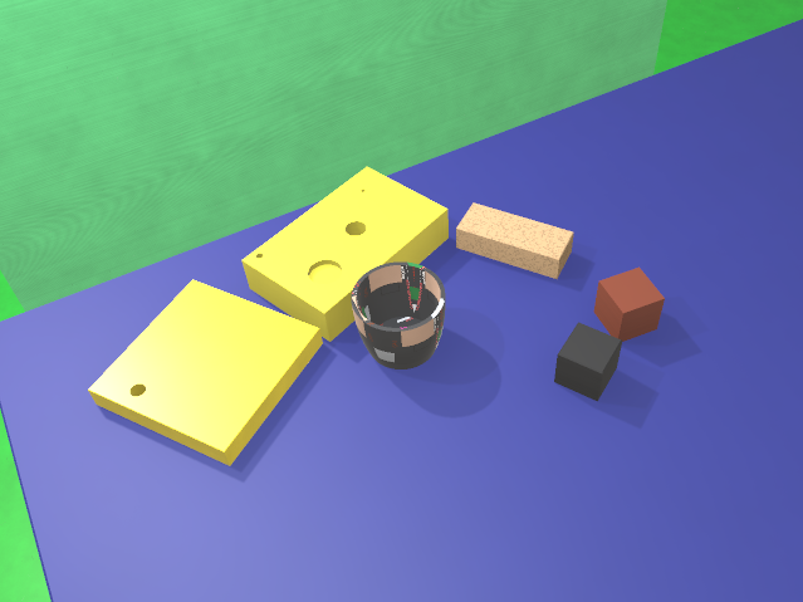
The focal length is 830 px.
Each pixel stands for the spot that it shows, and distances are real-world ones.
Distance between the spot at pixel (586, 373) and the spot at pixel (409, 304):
6.9 in
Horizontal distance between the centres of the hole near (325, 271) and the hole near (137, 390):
7.3 in
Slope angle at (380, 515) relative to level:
0°
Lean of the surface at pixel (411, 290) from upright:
7°
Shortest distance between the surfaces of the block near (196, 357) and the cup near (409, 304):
1.4 in
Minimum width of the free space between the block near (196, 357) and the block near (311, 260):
0.2 in
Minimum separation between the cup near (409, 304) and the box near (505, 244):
3.5 in
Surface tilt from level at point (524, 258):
90°
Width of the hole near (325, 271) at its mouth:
1.2 in
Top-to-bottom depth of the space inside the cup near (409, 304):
2.3 in
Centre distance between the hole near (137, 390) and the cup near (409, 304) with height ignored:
8.8 in
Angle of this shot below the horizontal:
48°
